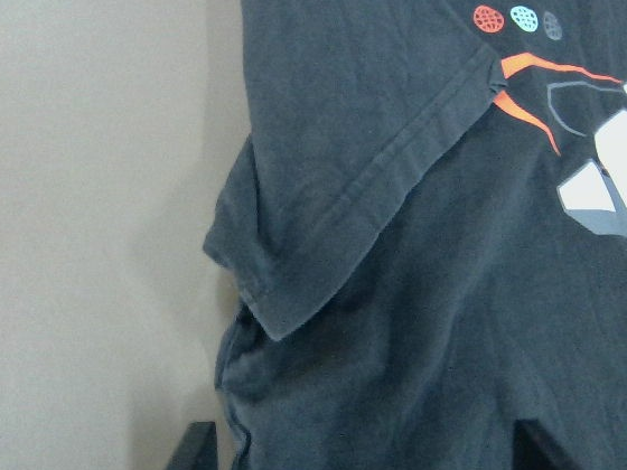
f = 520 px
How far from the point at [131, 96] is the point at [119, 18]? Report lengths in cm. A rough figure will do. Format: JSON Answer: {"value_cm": 4}
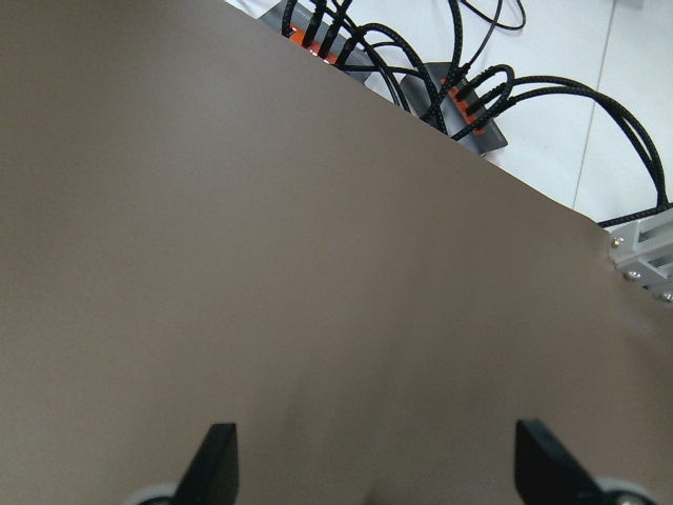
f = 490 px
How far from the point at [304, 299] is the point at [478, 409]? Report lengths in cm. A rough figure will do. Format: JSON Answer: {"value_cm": 12}
